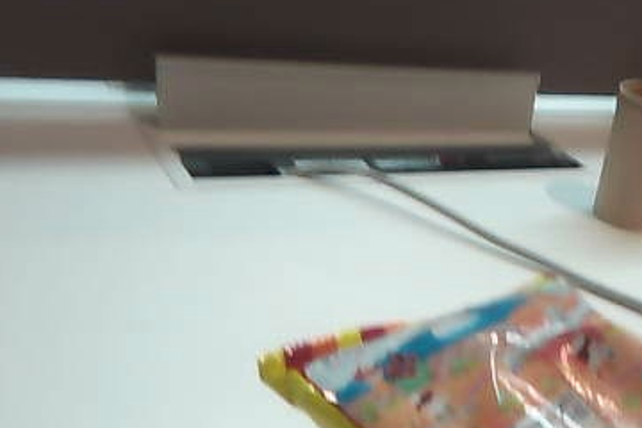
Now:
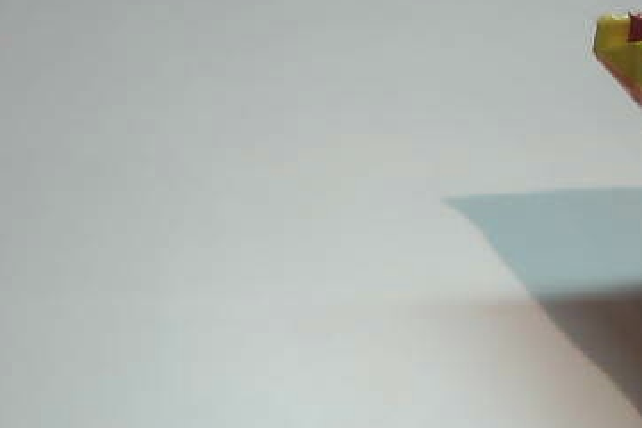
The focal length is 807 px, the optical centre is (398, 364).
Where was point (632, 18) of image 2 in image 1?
[285, 352]
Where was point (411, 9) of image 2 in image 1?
[134, 303]
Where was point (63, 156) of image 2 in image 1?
out of view
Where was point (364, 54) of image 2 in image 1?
[92, 358]
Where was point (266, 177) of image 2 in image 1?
out of view
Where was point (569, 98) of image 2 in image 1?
hidden
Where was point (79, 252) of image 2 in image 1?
out of view
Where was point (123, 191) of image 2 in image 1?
out of view
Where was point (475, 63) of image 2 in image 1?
[195, 345]
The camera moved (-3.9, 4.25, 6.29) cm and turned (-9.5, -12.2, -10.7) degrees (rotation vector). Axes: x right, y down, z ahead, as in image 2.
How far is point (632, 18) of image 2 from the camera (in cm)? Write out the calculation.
Same point in image 1: (285, 352)
Lens distortion: small
With the camera's turn undone = (285, 352) rotated by (9.5, 12.2, 10.7) degrees = (474, 212)
Shift in y = 212 - 18 = 194 px
Pixels from centre = 212 - 364 = -152 px
Depth = (focal length * move down - pixels from centre * move ahead) / shift = (807 * 4.25 - (-152) * 6.29) / 194 = (3429.75 - (-956.08)) / 194 = 4385.83 / 194 = 22.6 cm
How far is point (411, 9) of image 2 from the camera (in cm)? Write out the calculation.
Same point in image 1: (134, 303)
Lens distortion: small
With the camera's turn undone = (134, 303) rotated by (9.5, 12.2, 10.7) degrees = (337, 139)
Shift in y = 139 - 9 = 130 px
Pixels from centre = 139 - 364 = -225 px
Depth = (focal length * move down - pixels from centre * move ahead) / shift = (807 * 4.25 - (-225) * 6.29) / 130 = (3429.75 - (-1415.25)) / 130 = 4845 / 130 = 37.3 cm
